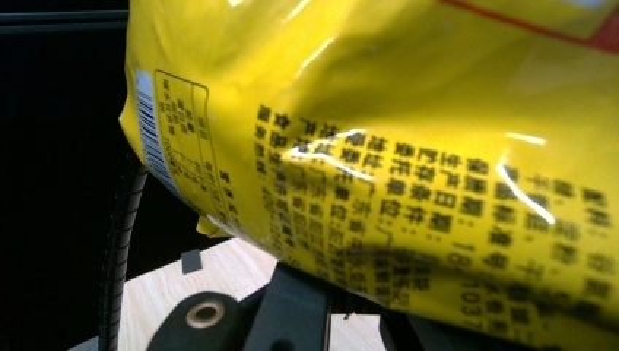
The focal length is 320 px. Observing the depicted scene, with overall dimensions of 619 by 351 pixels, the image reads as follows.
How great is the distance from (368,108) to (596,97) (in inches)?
1.34

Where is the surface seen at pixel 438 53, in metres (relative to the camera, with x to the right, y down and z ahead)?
(0.021, -0.020, 0.051)

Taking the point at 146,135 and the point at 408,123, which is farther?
the point at 146,135

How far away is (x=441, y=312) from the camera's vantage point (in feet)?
0.185

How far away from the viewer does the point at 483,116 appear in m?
0.052

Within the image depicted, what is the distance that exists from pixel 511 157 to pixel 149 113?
0.074m

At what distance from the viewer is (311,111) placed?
0.055m

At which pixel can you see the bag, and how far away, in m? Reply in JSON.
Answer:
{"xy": [408, 132], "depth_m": 0.054}

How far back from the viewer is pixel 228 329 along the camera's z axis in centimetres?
5.9

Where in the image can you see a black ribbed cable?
[120,242]

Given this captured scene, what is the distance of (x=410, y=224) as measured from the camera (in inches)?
2.01

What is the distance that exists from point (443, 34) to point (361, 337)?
0.798ft

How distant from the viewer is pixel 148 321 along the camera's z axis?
0.932 ft

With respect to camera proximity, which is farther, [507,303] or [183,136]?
[183,136]

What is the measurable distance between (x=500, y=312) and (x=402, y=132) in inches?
1.31

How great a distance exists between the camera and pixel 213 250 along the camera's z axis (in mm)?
382

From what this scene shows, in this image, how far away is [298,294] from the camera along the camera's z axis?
66 mm

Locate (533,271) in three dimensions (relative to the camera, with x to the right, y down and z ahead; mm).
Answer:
(33, 14, 46)
